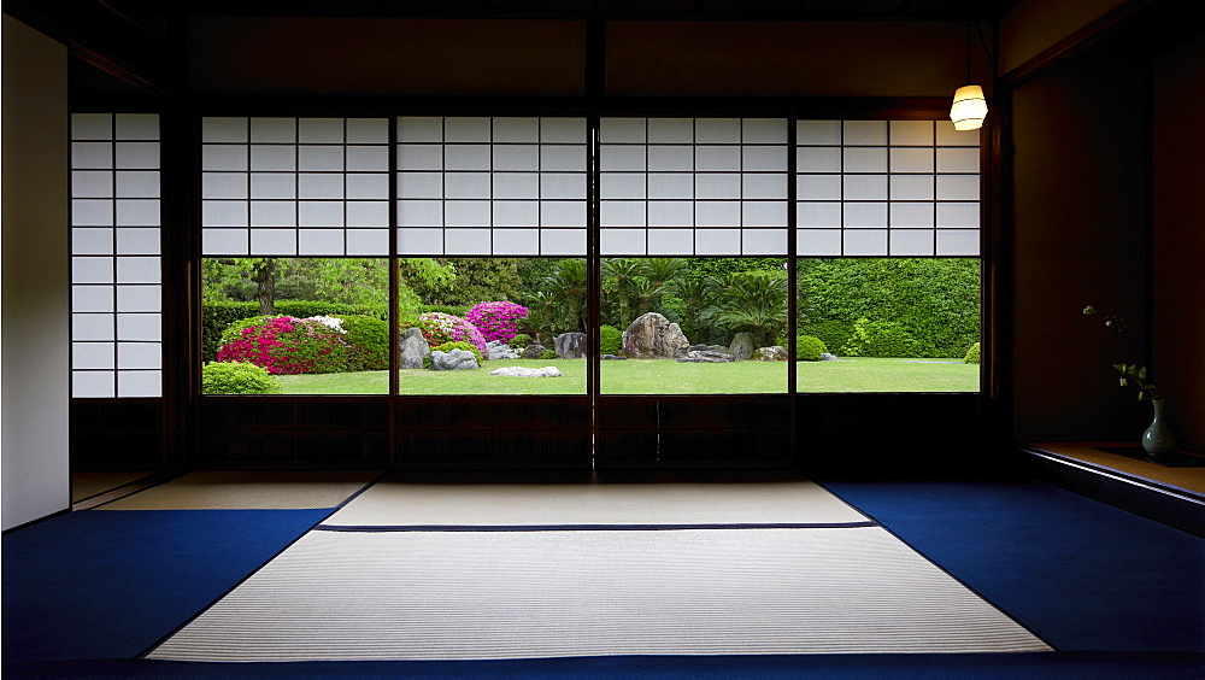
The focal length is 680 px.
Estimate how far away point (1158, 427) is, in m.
3.816
